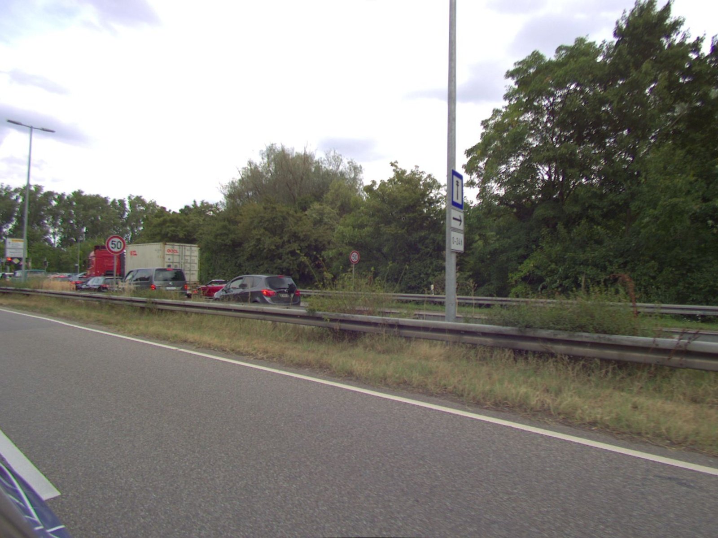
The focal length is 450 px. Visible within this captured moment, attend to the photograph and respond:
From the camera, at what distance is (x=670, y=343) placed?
4763 millimetres

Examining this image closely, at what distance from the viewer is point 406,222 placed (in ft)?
109

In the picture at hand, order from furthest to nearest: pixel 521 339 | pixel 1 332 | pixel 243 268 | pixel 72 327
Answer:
pixel 243 268
pixel 72 327
pixel 1 332
pixel 521 339

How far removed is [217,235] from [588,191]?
105ft

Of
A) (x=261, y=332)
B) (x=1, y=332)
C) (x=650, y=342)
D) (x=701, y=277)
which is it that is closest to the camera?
(x=650, y=342)

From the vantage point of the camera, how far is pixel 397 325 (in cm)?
748

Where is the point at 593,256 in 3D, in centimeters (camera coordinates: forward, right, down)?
(2106, 1119, -57)

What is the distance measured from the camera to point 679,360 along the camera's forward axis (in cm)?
470

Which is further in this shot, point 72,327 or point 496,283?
point 496,283

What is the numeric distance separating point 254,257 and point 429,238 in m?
19.7

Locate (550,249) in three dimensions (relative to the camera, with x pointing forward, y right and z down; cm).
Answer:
(2668, 1157, -115)

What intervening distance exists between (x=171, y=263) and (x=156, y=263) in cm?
102

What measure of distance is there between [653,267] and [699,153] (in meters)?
5.95

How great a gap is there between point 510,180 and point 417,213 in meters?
6.51

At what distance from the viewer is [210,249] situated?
4412 cm

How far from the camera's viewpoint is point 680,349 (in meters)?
4.72

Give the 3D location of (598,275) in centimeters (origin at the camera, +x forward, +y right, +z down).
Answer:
(2059, 1122, 29)

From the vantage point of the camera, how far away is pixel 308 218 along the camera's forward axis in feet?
155

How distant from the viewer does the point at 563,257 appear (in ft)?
76.8

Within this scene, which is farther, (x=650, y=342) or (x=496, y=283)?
(x=496, y=283)

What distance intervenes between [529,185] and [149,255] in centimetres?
2400

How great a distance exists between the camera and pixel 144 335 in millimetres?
11011

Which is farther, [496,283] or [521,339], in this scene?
[496,283]
